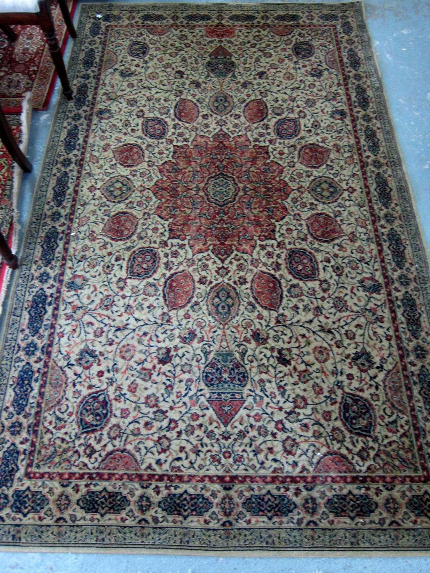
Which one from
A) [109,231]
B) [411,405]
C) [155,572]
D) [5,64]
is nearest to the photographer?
[155,572]

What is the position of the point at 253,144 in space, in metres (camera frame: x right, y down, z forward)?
(0.17, -0.62, 1.87)

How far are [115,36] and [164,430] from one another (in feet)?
6.36

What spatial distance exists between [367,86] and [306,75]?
29 centimetres

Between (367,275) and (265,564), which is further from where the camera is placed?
(367,275)

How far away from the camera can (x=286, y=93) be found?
2.01 metres

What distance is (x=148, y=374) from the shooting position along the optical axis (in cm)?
139

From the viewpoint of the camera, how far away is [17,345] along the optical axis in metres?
1.43

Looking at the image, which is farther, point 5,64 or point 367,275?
point 5,64

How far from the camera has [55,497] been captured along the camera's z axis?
122 cm

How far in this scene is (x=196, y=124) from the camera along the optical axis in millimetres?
1920

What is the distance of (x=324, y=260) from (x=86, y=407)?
0.98m

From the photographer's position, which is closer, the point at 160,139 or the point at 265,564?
the point at 265,564

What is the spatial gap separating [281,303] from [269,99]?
104cm

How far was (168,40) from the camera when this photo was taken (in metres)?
2.18

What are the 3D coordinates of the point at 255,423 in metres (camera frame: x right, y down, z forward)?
(0.12, 0.42, 1.32)

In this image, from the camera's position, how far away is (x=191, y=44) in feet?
7.10

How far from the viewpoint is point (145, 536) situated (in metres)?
1.18

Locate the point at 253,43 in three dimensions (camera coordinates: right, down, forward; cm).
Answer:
(19, -123, 217)

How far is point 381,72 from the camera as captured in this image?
2080 mm

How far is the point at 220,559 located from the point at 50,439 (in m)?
0.60

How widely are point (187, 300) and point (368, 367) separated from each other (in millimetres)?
650

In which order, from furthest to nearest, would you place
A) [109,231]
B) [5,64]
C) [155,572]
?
1. [5,64]
2. [109,231]
3. [155,572]
